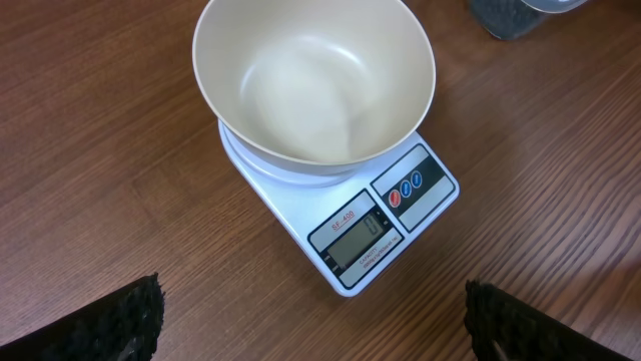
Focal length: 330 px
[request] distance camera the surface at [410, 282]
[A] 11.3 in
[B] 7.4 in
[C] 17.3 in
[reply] [A]
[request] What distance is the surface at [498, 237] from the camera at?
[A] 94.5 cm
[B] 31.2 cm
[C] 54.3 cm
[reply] [B]
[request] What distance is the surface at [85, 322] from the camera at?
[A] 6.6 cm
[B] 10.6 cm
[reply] [A]
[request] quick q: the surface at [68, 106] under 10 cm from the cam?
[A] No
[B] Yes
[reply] [A]
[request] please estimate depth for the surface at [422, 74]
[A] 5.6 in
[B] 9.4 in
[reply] [B]
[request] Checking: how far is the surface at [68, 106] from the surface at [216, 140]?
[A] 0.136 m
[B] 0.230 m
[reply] [A]
